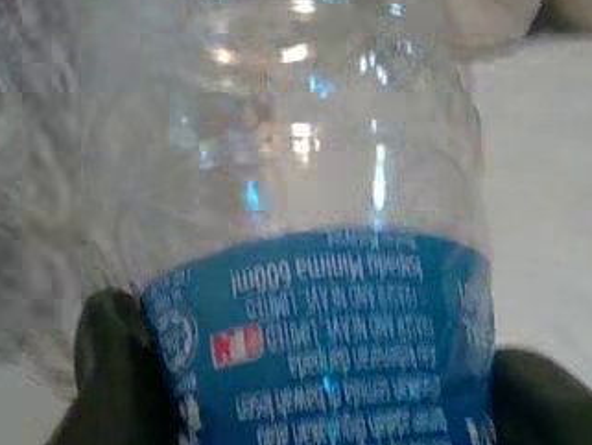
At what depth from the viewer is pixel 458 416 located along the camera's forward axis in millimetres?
79

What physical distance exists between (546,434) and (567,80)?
0.87m

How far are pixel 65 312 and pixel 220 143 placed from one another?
6.31 inches

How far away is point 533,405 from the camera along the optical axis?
7.9 centimetres

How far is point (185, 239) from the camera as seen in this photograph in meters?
0.09

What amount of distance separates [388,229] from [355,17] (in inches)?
1.37

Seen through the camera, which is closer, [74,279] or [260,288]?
[260,288]

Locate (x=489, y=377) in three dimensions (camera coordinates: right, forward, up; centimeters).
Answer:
(2.3, 8.7, -1.8)

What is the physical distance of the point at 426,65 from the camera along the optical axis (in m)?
0.11

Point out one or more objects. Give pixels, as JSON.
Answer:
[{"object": "clear plastic water bottle", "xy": [305, 336]}]

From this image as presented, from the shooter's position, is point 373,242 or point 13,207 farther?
point 13,207

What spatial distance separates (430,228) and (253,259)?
0.072 feet

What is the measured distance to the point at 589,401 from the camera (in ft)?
0.26

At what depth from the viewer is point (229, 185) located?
0.288 ft

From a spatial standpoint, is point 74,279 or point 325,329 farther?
point 74,279

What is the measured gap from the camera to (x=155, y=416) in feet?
0.25

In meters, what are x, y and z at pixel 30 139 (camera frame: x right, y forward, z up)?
(-0.090, 0.256, 0.028)

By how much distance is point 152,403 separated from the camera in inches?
3.06
